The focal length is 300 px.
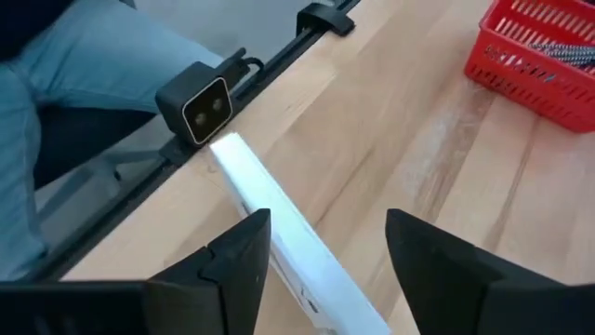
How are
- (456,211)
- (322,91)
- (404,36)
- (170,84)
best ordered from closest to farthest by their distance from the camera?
(170,84) → (456,211) → (322,91) → (404,36)

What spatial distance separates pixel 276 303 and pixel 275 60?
224mm

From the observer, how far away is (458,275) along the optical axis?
6.6 cm

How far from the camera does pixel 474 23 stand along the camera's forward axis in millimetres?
357

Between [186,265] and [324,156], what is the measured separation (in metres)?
0.194

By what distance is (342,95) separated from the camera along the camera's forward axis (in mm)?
286

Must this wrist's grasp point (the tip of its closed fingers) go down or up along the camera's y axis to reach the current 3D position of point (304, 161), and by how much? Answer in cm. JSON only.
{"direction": "up", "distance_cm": 2.5}

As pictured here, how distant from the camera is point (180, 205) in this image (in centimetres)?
22.2

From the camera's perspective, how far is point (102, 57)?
1.625ft

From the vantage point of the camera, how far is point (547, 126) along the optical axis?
0.286 m

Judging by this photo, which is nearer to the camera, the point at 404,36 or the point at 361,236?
the point at 361,236

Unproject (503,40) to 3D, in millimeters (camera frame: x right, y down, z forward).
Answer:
(179, -113, 261)

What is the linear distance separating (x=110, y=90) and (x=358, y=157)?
465mm

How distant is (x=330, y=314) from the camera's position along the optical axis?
0.121 metres

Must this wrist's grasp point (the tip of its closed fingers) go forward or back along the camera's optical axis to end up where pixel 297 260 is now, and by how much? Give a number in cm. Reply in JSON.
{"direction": "forward", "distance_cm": 2.2}

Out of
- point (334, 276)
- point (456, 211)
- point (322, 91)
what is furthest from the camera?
point (322, 91)

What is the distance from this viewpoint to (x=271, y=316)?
0.191m

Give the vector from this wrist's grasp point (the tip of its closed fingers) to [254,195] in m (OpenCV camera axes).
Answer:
(-0.032, -0.006, 0.036)

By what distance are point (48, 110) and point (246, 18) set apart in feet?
3.207

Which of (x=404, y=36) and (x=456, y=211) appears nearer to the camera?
(x=456, y=211)

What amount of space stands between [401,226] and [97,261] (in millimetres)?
201

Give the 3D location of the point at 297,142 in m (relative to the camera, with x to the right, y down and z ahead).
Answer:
(-0.001, -0.023, 0.256)

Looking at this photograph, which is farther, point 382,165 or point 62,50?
point 62,50

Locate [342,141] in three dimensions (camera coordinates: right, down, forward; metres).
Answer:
(0.038, -0.024, 0.260)

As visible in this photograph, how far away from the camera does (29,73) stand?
0.480 meters

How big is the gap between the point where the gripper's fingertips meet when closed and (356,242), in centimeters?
11.9

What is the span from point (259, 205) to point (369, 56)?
0.236m
